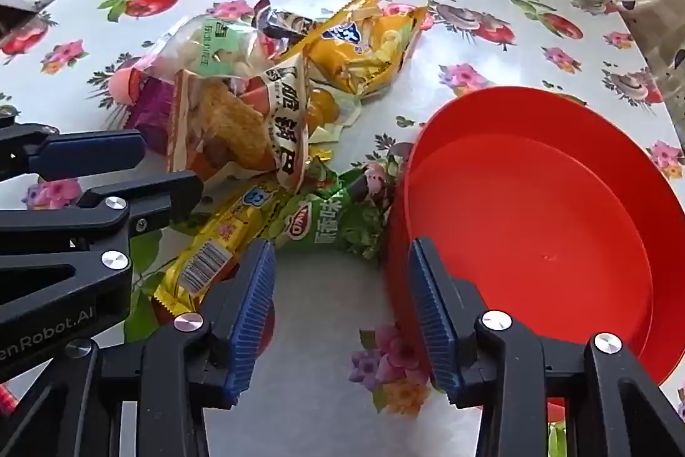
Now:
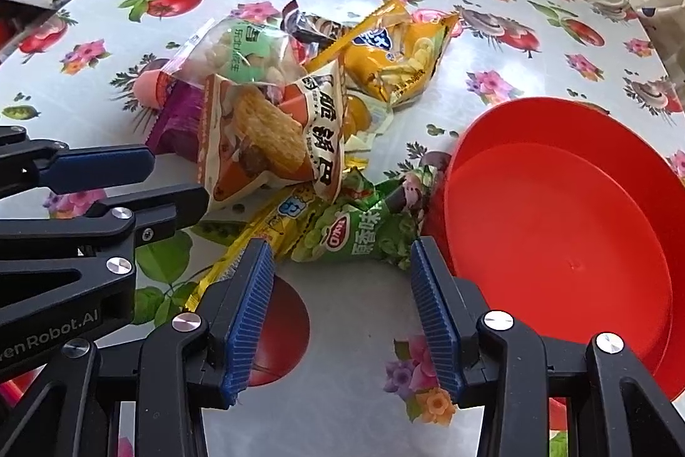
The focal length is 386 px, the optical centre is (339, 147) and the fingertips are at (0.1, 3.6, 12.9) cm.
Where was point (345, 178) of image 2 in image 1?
[308, 167]
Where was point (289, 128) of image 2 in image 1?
[251, 118]
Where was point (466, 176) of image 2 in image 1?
[435, 166]
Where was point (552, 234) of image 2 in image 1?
[525, 225]
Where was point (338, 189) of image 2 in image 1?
[301, 179]
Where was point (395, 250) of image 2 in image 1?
[359, 239]
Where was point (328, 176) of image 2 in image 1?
[290, 165]
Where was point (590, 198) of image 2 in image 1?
[565, 189]
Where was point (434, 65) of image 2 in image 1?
[401, 57]
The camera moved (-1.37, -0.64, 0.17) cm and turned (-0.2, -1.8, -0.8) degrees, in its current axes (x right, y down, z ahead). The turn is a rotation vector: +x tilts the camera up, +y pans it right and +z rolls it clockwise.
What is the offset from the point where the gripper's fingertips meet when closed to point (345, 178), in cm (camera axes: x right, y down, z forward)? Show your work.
Match in image 1: (308, 167)
Lens distortion: small
Corrected for the turn = (308, 167) rotated by (0.2, 1.8, 0.8) degrees = (320, 165)
Parallax in x = 320 − 345 = -25 px
Pixels from centre = 320 − 339 = -19 px
Depth = (focal length × move right − pixels from centre × move ahead) ÷ parallax = (386 × (-1.37) − (-19) × 0.17) ÷ (-25) = (-528.82 − (-3.23)) ÷ (-25) = -525.59 ÷ (-25) = 21.0 cm
Right of the camera = (x − centre x) × depth ÷ focal length = (345 − 339) × 21.0 ÷ 386 = 0.3 cm
Down from the camera = (y − centre y) × depth ÷ focal length = (178 − 147) × 21.0 ÷ 386 = 1.7 cm
From the fingertips = (right, down, depth) − fingertips = (0.3, 1.7, 21.0) − (0.1, 3.6, 12.9) = (0.2, -1.9, 8.1) cm
Between the fingers? no
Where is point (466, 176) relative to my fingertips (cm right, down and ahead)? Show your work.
Match in image 1: (435, 166)
Lens distortion: too large to triangulate
Estimated depth ≈ 24.6 cm
Right of the camera ≈ 8.5 cm
Down from the camera ≈ 1.9 cm
From the fingertips = (right, down, depth) − fingertips = (8.5, 1.9, 24.6) − (0.1, 3.6, 12.9) = (8.4, -1.7, 11.7) cm
Between the fingers? no
